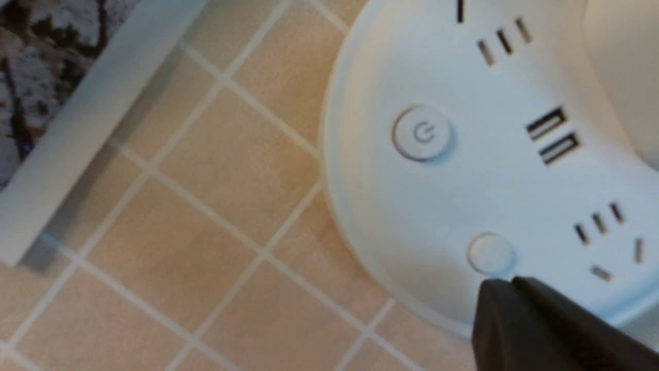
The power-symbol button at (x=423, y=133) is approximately 1.6 cm in width.
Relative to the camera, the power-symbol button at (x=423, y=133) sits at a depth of 12.8 cm.
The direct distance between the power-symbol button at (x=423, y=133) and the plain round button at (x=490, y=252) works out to 4.0 cm.
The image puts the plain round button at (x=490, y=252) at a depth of 13.4 cm.
